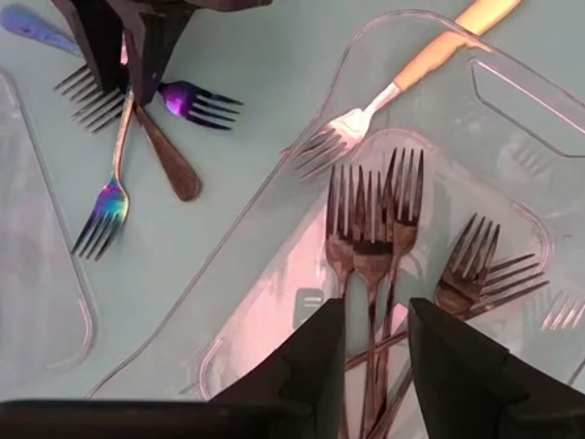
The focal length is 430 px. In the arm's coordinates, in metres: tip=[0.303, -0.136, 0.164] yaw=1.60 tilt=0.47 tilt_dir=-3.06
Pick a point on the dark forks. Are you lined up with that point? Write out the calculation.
Dark forks: at (370, 225)
Spot straight below the gripper: (359, 301)
Gap right in the picture ≈ 0.007 m
Gap up in the picture ≈ 0.049 m
Picture right, in the arm's axes = (cos(yaw), sin(yaw)) = (cos(1.60), sin(1.60)) = (-0.029, 1.000)
Picture up, in the arm's axes = (-sin(yaw), cos(yaw)) = (-1.000, -0.029)
Move = gap right * picture right + gap up * picture up = 0.007 * (-0.029, 1.000) + 0.049 * (-1.000, -0.029) = (-0.049, 0.006) m
Target = tip + move = (0.303, -0.136) + (-0.049, 0.006) = (0.254, -0.130) m
Distance to move = sqrt((-0.049)^2 + 0.006^2) = 0.049 m
Lined up (within 0.02 m)? 0.049 >= 0.02, so no
